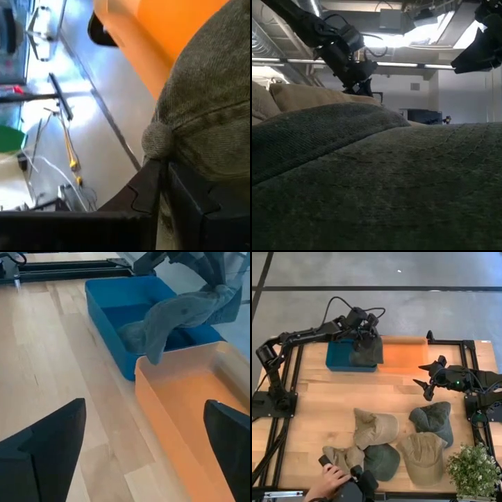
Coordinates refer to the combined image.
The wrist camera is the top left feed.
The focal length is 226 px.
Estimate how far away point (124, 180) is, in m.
2.024
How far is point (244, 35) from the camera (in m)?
0.098
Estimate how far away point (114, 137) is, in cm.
204.4
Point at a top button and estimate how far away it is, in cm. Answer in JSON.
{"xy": [157, 139], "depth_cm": 9.9}
